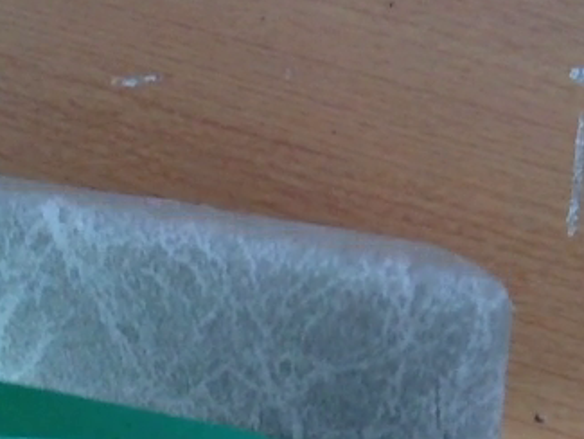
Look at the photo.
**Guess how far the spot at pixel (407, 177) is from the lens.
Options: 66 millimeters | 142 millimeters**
142 millimeters

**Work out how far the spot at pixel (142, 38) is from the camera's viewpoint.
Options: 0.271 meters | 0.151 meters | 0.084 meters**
0.151 meters

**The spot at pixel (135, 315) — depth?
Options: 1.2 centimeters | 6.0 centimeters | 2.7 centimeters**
6.0 centimeters

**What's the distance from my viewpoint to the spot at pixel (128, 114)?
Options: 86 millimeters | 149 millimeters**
149 millimeters

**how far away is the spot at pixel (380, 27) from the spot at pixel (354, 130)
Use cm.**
2.1 centimeters.

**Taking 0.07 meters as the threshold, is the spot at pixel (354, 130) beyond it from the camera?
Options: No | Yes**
Yes

